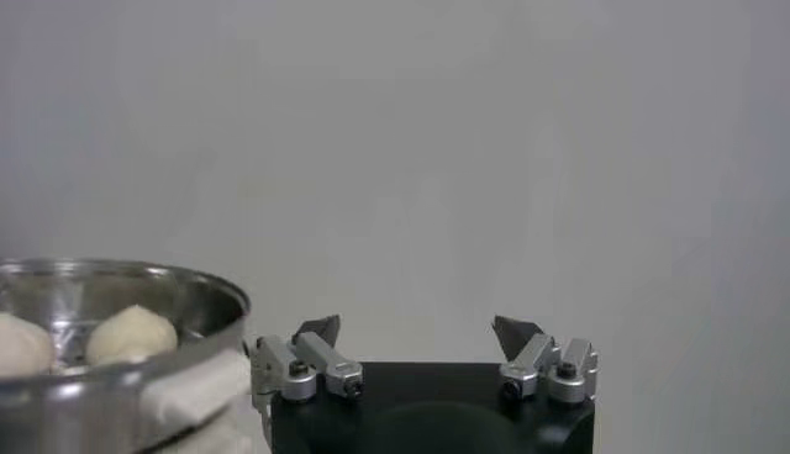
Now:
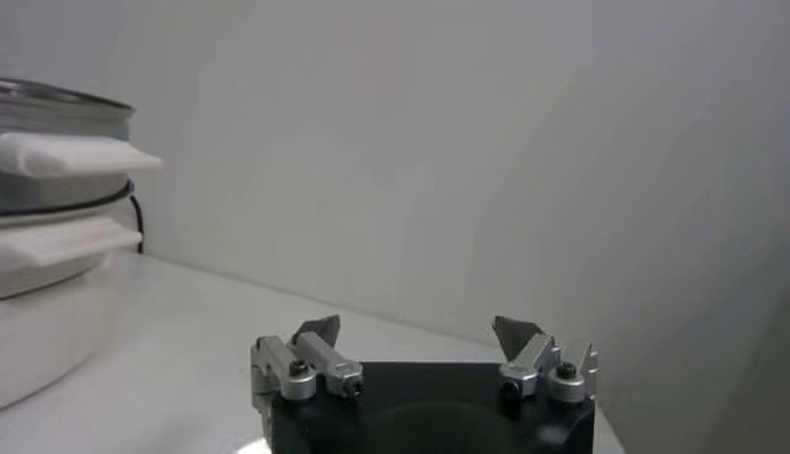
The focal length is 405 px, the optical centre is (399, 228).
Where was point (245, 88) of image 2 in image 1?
[344, 241]
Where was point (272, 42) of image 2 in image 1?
[368, 200]
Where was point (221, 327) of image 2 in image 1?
out of view
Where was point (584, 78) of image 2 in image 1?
[706, 226]
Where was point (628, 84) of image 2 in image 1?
[766, 232]
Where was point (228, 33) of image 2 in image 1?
[330, 193]
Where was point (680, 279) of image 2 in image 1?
out of view
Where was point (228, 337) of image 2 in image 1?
out of view
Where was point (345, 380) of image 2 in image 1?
on the gripper
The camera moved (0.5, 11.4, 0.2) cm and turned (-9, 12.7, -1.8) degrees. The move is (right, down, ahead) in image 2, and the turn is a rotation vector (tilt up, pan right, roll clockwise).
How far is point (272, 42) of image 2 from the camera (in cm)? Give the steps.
Same point in image 1: (368, 200)
Lens distortion: small
With the camera's turn undone = (368, 200) rotated by (9, -12.7, 1.8) degrees = (274, 129)
Shift in y = 129 - 42 = 87 px
Pixels from centre = 129 - 228 = -99 px
Depth = (focal length * move down - pixels from centre * move ahead) / shift = (405 * 11.4 - (-99) * 0.2) / 87 = (4617 - (-19.8)) / 87 = 4636.8 / 87 = 53.3 cm
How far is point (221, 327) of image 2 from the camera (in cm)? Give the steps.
Same point in image 1: out of view, so can't triangulate
Depth ≈ 45.4 cm
